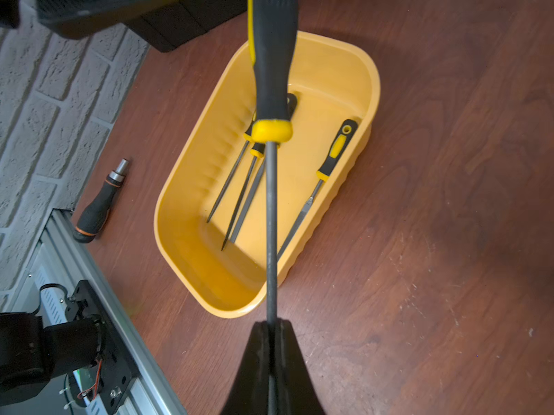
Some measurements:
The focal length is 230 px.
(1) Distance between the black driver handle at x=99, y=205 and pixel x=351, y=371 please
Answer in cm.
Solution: About 44.2 cm
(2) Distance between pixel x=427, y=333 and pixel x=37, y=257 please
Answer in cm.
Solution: About 70.9 cm
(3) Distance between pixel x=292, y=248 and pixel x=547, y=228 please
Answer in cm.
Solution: About 18.2 cm
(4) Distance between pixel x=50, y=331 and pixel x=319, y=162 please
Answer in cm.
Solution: About 39.8 cm
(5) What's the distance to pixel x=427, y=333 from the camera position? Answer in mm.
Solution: About 189 mm
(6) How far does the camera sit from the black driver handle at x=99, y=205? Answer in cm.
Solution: About 39.9 cm
